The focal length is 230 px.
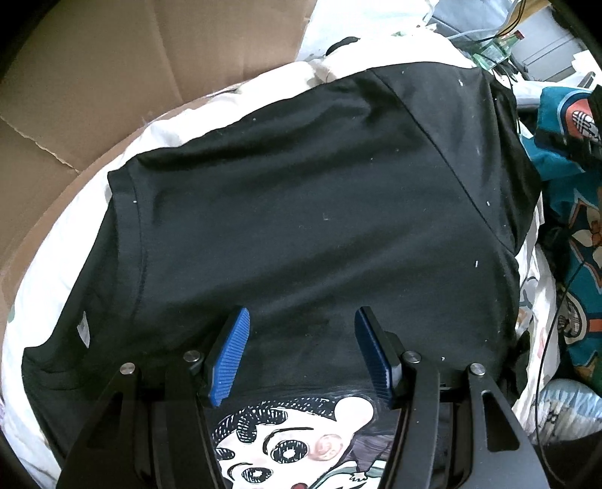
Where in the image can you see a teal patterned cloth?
(579,241)

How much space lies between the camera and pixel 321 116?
15.8 centimetres

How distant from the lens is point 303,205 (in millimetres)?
145

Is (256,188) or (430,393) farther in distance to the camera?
(256,188)

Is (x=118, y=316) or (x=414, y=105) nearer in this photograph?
(x=118, y=316)

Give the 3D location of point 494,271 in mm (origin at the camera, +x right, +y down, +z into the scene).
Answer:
(180, 18, 158)

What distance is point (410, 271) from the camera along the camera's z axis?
149 millimetres

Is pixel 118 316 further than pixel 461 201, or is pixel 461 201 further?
pixel 461 201

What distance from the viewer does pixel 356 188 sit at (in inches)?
6.00

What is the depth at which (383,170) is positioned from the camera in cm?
15.8

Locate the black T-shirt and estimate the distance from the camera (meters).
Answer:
[308, 211], 0.145 meters

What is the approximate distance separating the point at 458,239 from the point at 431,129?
10.3cm

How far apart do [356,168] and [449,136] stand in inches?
4.71

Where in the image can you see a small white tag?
(83, 331)

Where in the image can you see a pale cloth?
(64, 233)

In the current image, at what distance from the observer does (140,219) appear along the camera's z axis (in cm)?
13.0

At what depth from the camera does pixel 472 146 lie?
17.9 cm

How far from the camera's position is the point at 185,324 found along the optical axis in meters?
0.121

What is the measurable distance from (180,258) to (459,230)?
213 mm

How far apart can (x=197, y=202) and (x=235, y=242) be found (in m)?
0.038

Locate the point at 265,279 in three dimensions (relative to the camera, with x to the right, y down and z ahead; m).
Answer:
(-0.021, 0.016, 0.134)
